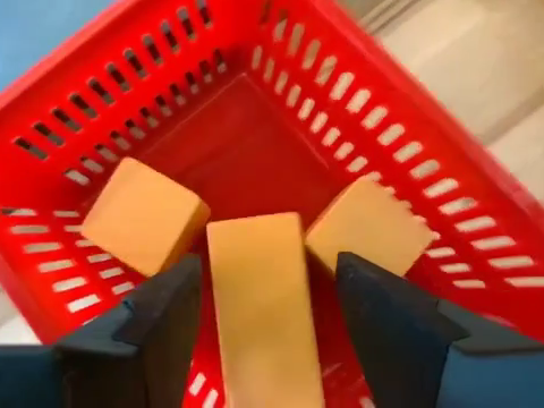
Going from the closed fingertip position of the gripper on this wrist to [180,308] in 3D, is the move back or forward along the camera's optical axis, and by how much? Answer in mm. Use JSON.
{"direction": "back", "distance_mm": 33}

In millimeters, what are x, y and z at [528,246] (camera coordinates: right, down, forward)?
(65, 11, 98)

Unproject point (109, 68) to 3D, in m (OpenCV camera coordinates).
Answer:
(-0.050, -0.042, 0.109)

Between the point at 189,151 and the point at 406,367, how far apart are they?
111 mm

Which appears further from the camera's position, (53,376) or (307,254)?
(307,254)

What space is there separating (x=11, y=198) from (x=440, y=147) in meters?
0.13

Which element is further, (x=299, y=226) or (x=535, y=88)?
(x=535, y=88)

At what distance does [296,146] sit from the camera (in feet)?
0.50

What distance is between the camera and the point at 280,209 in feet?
0.48

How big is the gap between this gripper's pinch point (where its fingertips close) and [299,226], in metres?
0.02

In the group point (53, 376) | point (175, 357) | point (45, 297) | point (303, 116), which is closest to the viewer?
point (53, 376)

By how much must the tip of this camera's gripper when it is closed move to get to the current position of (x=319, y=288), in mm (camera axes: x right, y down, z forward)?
(17, 12, 30)

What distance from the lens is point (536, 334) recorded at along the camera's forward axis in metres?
0.11

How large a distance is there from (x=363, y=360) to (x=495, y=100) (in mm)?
127

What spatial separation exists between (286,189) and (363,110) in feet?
0.16

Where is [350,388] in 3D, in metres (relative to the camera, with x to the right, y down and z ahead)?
(0.028, 0.066, 0.133)

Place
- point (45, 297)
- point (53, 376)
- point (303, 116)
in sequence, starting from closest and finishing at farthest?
point (53, 376)
point (45, 297)
point (303, 116)

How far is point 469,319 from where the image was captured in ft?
0.23

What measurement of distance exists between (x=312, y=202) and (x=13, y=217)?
0.10 metres

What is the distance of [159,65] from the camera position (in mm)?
121

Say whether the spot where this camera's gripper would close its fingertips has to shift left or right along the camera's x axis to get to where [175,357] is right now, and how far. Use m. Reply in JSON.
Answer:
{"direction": "left", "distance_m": 0.021}

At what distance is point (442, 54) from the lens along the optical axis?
0.16 meters

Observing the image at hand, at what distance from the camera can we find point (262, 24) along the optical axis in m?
0.12

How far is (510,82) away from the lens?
0.16 m

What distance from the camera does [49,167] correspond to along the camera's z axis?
119 millimetres

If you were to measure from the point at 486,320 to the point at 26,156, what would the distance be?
0.419ft
